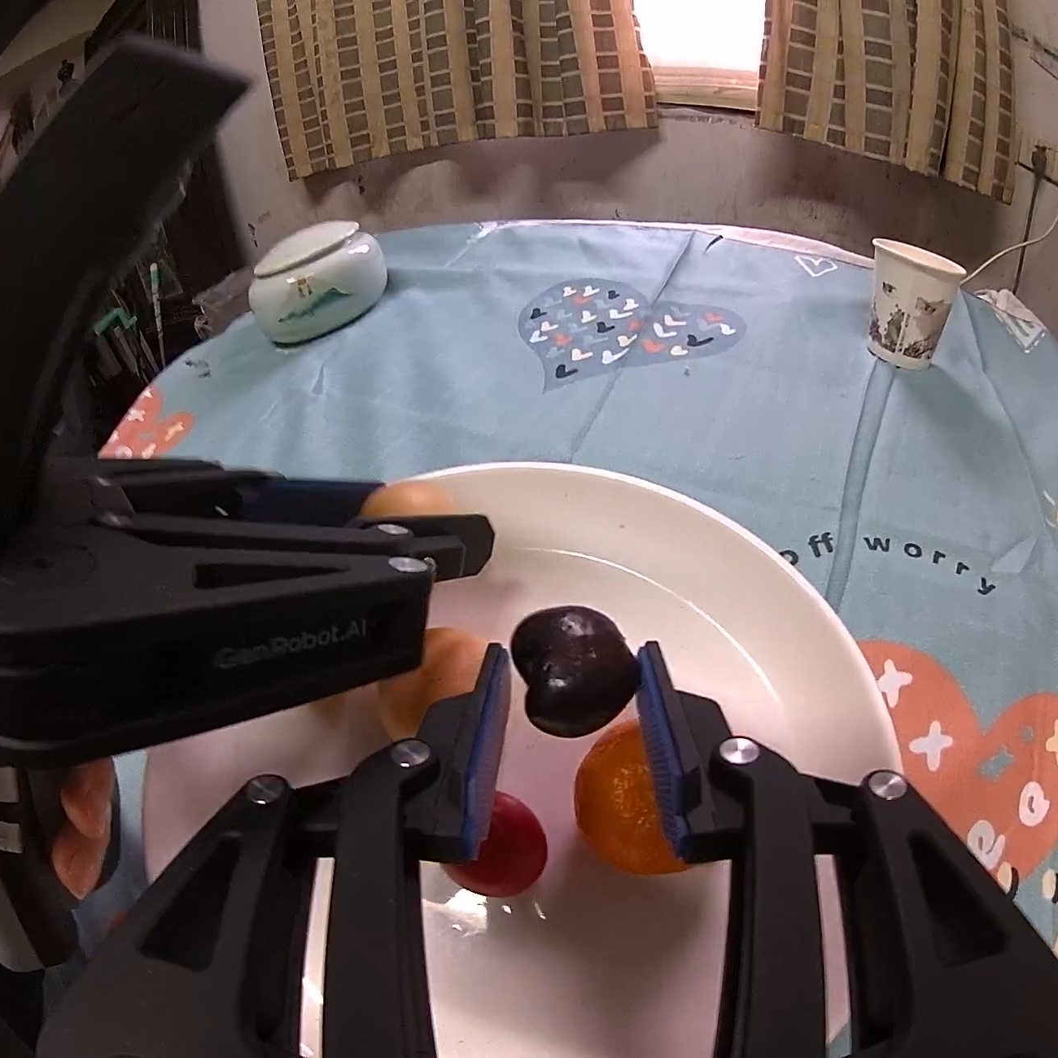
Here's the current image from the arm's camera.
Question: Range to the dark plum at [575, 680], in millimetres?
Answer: 103 mm

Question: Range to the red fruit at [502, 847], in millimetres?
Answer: 114 mm

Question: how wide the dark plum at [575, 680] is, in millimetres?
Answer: 25 mm

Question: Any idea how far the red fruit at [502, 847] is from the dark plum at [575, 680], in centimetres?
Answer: 5.7 cm

